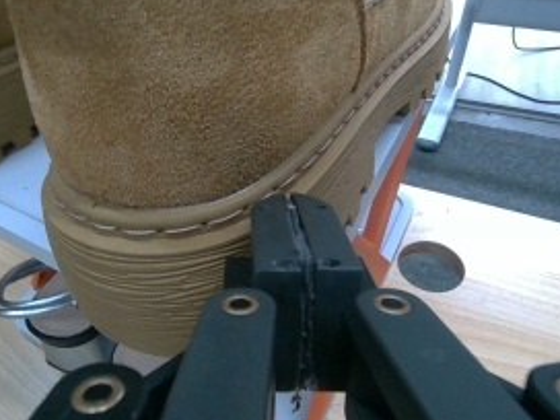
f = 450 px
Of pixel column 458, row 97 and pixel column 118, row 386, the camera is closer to pixel column 118, row 386.
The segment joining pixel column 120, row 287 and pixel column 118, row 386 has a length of 7.7 centimeters.
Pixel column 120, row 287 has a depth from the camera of 12.9 centimeters.
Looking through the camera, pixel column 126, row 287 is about 12.9 centimeters away.
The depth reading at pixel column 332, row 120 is 14.6 centimeters.
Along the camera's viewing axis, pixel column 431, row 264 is 36.3 centimeters out.
